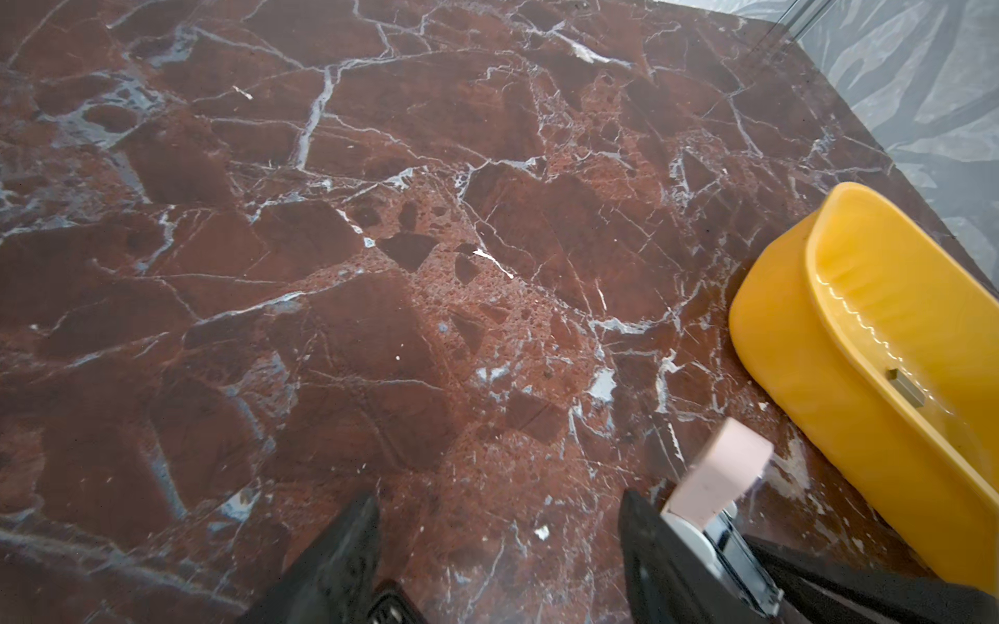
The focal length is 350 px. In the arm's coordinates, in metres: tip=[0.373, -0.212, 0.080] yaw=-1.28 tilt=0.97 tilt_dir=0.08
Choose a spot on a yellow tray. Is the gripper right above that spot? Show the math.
Yellow tray: pixel (855, 302)
Where the gripper would land: (448, 510)
Error right in the picture: about 0.321 m
Error up in the picture: about 0.134 m
Picture right, in the arm's axes = (cos(yaw), sin(yaw)) = (cos(-1.28), sin(-1.28)) = (0.287, -0.958)
Picture up, in the arm's axes = (-sin(yaw), cos(yaw)) = (0.958, 0.287)
Move = error right * picture right + error up * picture up = 0.321 * (0.287, -0.958) + 0.134 * (0.958, 0.287) = (0.220, -0.269) m
Target = tip + move = (0.373, -0.212) + (0.220, -0.269) = (0.593, -0.481) m
Length of the move = sqrt(0.220^2 + (-0.269)^2) = 0.348 m
Lined up (within 0.02 m)? 0.348 >= 0.02, so no
